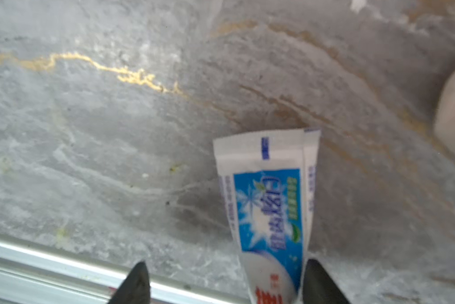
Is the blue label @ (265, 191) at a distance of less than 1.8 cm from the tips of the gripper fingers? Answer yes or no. No
